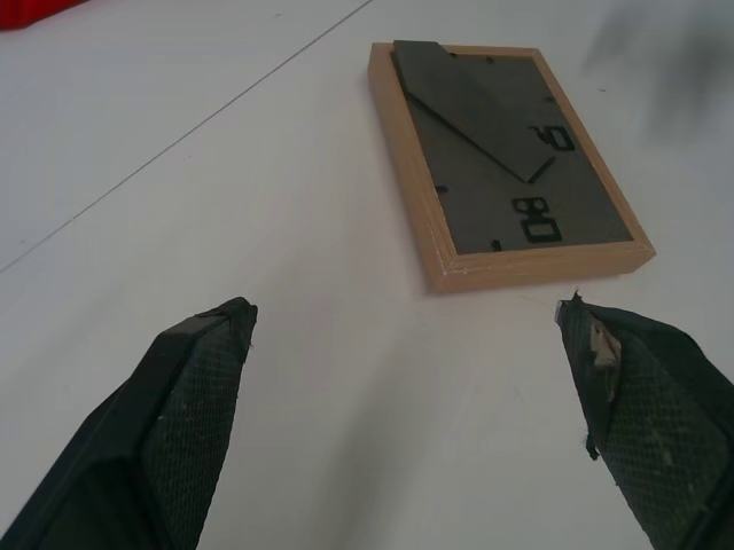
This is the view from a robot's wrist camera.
1. Need depth of pixel (x=367, y=317) from the camera. (Unit: centimeters)
Looks like 19.9 centimetres.
2. Estimate the camera's range to pixel (x=613, y=259). (Unit: centimeters)
It's 21.8 centimetres away.
3. How far would I have to move to get from pixel (x=367, y=317) to pixel (x=388, y=309) in a straight line (centimeters)?
It's about 1.0 centimetres.
4. What's the depth of pixel (x=108, y=265) in this frame (centimeters)?
19.5 centimetres, roughly.
5. Check which of pixel (x=422, y=189) and pixel (x=625, y=140) is farther from the camera.
Pixel (x=625, y=140) is further.
6. If I'm looking through this camera, how far away is pixel (x=388, y=309) (centimeters)?
I'd say 20.3 centimetres.
7. What distance separates pixel (x=598, y=25) from the camera (centimeters)?
Roughly 34.8 centimetres.
